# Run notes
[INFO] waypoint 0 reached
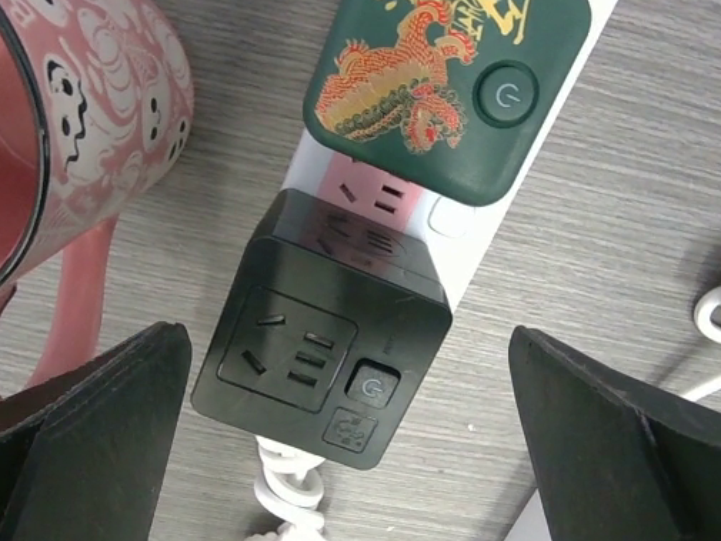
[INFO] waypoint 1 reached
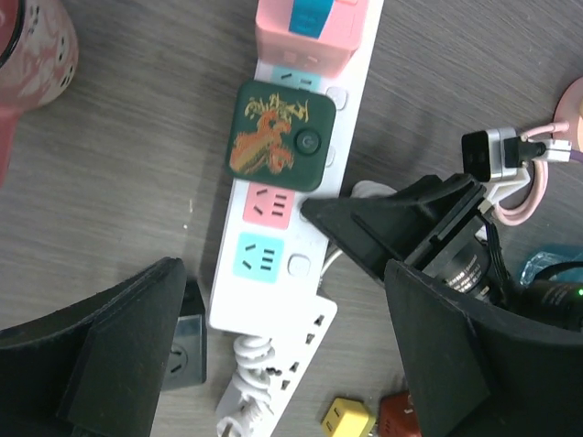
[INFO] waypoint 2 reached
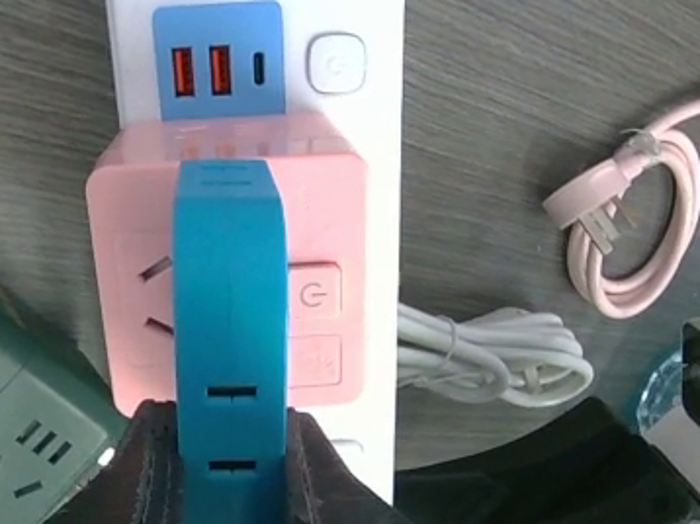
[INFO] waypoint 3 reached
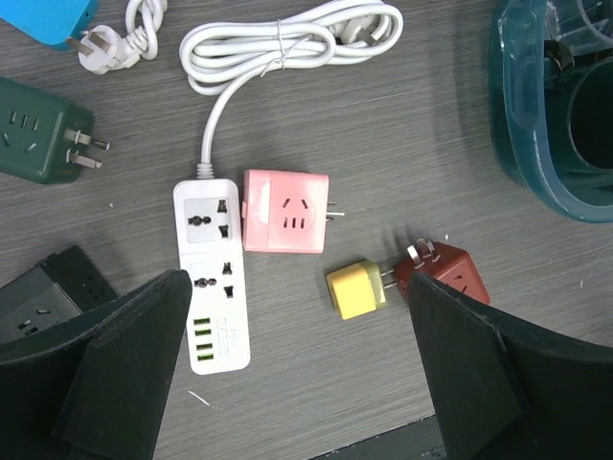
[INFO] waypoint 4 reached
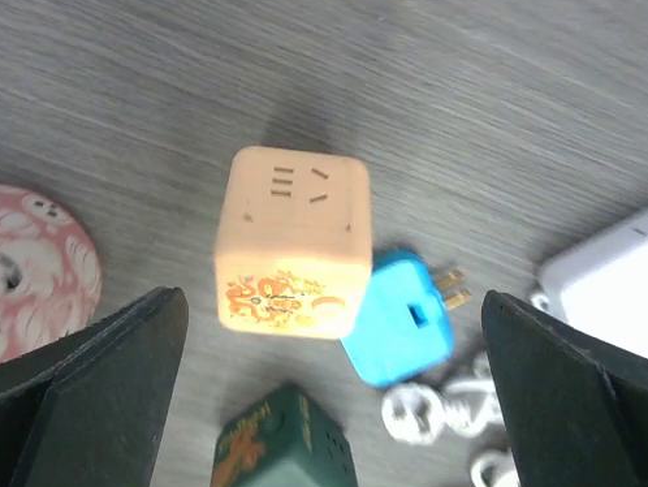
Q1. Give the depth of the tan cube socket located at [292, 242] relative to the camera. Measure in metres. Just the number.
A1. 0.176

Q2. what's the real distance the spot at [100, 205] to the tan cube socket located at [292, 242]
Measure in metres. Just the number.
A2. 0.120

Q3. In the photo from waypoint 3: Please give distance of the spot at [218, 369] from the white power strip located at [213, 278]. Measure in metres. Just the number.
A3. 0.078

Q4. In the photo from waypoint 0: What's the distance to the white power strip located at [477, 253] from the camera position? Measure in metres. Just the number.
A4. 0.210

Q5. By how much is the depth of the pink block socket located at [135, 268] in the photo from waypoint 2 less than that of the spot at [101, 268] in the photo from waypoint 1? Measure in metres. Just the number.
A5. 0.115

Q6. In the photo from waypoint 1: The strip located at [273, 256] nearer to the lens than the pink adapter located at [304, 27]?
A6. No

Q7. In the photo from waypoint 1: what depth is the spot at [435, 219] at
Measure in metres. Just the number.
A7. 0.252

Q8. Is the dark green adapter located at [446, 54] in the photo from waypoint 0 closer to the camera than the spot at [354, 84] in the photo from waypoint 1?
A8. Yes

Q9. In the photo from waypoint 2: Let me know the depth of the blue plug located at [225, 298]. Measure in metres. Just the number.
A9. 0.114

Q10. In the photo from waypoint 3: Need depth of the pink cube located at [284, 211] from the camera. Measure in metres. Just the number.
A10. 0.274

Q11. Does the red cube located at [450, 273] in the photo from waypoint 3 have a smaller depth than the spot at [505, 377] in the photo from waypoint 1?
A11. No

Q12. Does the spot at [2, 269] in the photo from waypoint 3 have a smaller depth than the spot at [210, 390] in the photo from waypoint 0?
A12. No

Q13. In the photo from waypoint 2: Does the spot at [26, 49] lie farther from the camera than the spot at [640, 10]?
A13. No

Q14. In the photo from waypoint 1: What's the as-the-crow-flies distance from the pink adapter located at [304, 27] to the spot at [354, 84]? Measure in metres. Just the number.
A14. 0.075

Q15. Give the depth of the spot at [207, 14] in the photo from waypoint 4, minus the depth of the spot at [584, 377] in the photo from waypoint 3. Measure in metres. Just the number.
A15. 0.166

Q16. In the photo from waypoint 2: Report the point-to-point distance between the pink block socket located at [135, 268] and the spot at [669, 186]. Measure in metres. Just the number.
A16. 0.359

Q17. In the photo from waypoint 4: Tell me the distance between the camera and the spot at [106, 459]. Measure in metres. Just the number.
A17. 0.099

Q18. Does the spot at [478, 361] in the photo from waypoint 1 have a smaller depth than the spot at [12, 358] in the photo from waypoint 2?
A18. Yes

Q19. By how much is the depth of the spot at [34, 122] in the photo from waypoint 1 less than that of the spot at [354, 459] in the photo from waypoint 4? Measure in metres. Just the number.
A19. 0.075

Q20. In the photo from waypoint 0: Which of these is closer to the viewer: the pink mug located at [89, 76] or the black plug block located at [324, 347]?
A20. pink mug

